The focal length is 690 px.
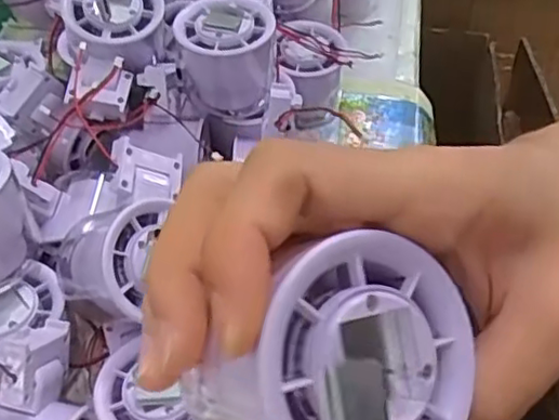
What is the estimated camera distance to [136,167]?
1.150ft

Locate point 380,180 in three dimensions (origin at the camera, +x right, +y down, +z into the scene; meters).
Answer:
(0.023, -0.007, 0.160)

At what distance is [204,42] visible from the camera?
0.40 metres

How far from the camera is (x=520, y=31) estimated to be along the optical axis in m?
0.88

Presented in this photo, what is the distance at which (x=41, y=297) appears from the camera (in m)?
0.36

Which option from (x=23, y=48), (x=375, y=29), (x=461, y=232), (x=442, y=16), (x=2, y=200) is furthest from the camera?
(x=442, y=16)

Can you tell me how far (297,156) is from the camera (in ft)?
0.51

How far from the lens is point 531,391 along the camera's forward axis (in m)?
0.17

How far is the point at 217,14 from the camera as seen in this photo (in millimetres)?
408

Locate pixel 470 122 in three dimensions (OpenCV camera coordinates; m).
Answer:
(0.260, -0.118, 0.924)

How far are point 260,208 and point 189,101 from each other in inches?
11.94

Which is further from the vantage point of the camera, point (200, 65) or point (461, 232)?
point (200, 65)

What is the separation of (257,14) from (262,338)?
0.31 meters

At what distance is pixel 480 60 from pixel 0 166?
2.346 feet

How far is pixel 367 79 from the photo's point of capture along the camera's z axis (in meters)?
0.54

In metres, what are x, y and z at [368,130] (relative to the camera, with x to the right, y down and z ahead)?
(0.065, -0.058, 0.504)

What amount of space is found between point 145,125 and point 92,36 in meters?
0.06

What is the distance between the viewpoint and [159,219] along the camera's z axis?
0.34 meters

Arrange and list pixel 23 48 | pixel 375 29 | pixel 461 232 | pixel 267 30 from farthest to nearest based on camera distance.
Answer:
1. pixel 375 29
2. pixel 23 48
3. pixel 267 30
4. pixel 461 232

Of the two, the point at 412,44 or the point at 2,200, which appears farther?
the point at 412,44

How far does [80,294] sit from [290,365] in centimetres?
21.2

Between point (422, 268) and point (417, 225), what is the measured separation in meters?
0.01
